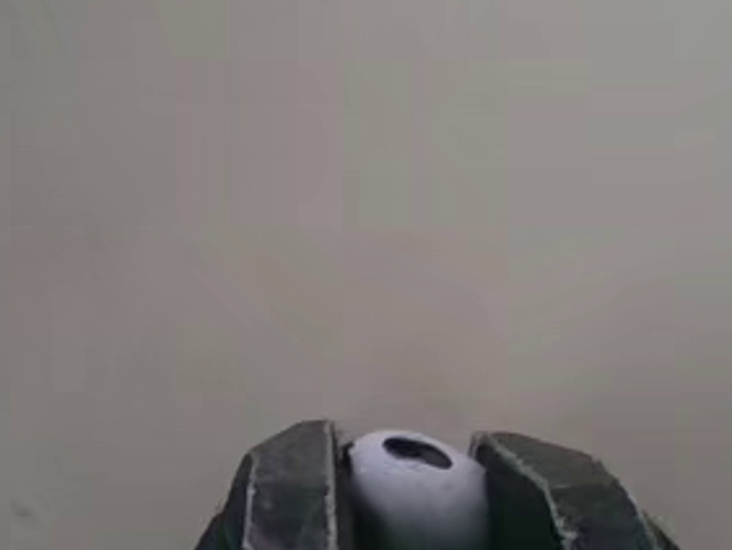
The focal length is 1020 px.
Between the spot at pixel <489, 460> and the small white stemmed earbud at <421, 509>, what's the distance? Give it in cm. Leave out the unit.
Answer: 0.8
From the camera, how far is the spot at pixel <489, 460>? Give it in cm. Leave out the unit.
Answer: 9.4
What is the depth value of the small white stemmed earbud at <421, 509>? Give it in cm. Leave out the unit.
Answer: 9.0
